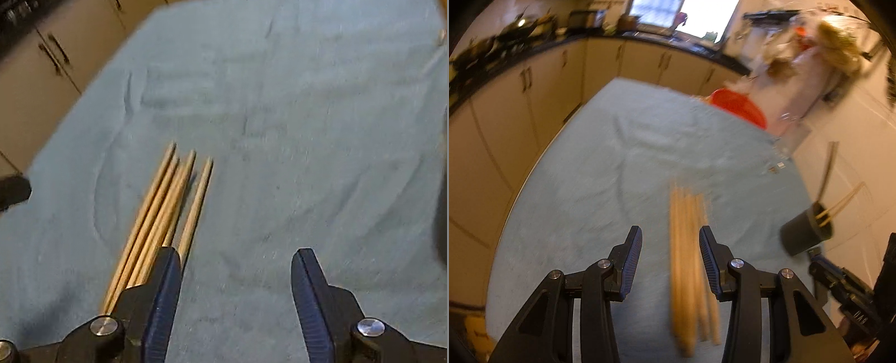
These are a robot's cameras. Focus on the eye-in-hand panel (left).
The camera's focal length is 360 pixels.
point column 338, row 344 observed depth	7 cm
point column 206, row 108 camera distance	38 cm
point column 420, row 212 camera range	22 cm
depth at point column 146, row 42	56 cm
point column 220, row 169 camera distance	32 cm
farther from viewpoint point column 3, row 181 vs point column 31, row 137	point column 31, row 137
